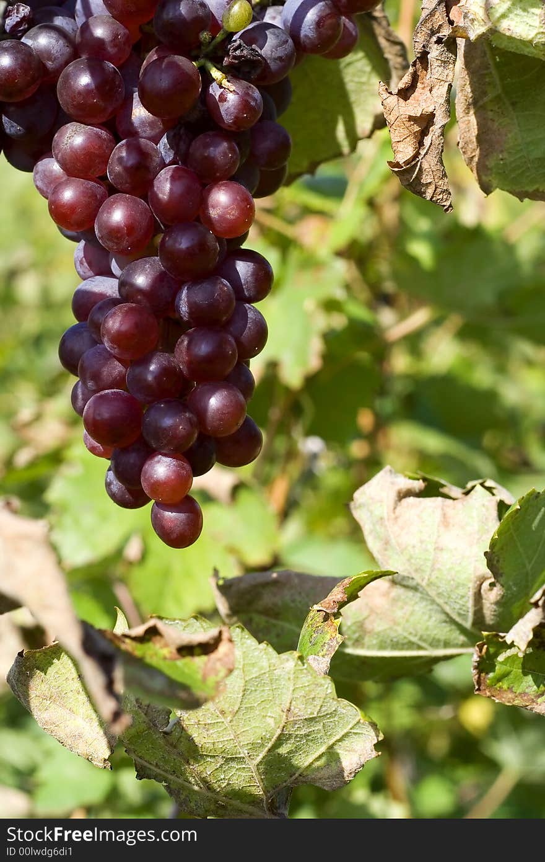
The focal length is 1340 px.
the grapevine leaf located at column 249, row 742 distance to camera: 0.37 meters
